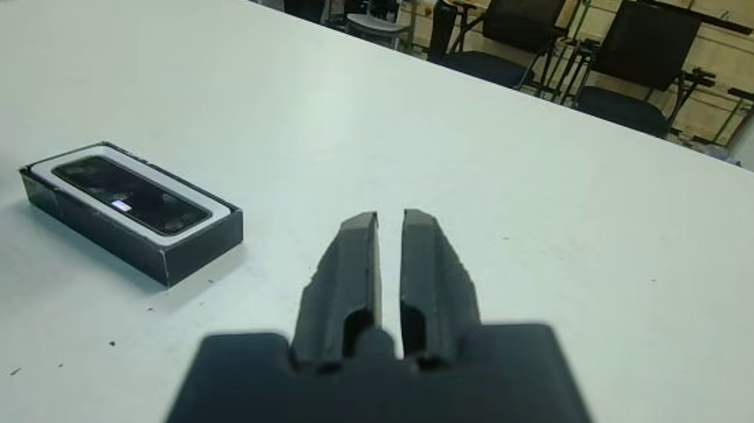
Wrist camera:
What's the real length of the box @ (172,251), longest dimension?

11 cm.

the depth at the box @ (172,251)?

18 cm.

